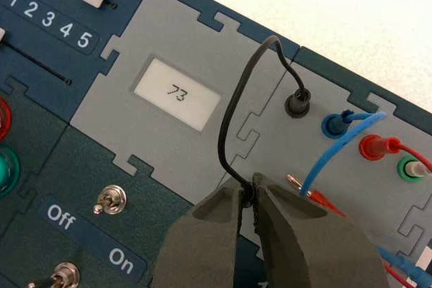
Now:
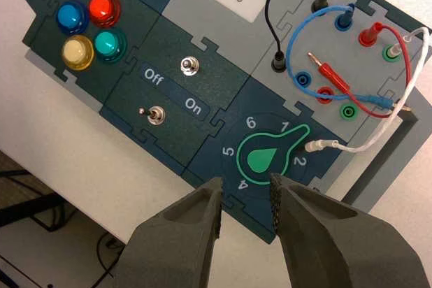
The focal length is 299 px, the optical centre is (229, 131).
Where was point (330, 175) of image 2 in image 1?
out of view
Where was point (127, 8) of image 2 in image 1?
[21, 117]
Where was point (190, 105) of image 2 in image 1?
[116, 260]
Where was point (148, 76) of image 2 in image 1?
[53, 216]
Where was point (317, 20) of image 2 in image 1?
[295, 124]
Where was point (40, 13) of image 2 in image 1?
out of view
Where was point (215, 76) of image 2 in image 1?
[151, 213]
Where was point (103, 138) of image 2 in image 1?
hidden
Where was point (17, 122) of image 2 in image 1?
out of view
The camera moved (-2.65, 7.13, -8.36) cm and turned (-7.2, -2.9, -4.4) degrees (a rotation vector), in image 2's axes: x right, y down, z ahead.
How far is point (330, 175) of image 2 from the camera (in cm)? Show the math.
Same point in image 1: out of view, so can't triangulate
Depth by eye: about 25.0 cm
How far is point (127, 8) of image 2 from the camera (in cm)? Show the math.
Same point in image 1: (21, 117)
Lens distortion: small
With the camera's turn undone = (21, 117) rotated by (7.2, 2.9, 4.4) degrees = (43, 65)
Parallax in x = 43 - 127 = -84 px
Pixels from centre = 43 - 229 = -186 px
Depth = (focal length * move right - pixels from centre * move ahead) / parallax = (299 * (-2.65) - (-186) * (-8.36)) / (-84) = (-792.35 - 1554.96) / (-84) = -2347.31 / (-84) = 27.9 cm
